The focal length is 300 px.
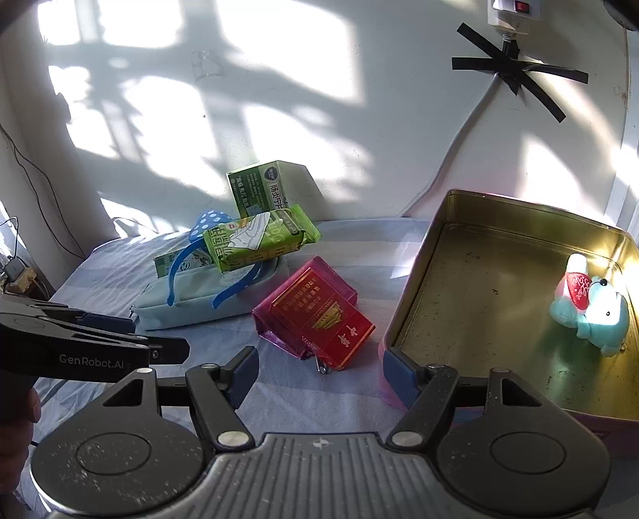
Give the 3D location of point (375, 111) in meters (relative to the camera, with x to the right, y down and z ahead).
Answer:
(0.071, -0.236, 0.361)

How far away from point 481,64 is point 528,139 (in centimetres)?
13.6

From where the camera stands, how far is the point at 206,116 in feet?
1.289

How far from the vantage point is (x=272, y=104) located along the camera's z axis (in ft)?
1.225

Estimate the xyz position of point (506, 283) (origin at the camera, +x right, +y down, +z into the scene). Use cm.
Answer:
(22.6, 0.3, 31.8)

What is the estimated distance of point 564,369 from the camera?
216 mm

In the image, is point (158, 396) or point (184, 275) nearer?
point (158, 396)

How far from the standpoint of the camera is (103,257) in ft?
1.826

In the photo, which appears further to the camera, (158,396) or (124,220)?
(124,220)

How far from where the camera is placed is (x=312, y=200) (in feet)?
1.572

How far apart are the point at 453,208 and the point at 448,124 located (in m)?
0.125

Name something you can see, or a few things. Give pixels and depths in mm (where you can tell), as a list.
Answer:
- red box (320, 315): 274 mm
- green wipes pack (256, 240): 338 mm
- teal plush bear (595, 315)

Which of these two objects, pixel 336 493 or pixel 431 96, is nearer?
pixel 336 493

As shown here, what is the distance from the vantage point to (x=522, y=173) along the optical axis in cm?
37.0

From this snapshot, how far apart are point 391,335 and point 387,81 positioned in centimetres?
32.8

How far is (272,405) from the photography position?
0.256 m

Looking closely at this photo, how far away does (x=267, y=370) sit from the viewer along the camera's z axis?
286 millimetres

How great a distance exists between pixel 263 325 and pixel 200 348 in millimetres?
89
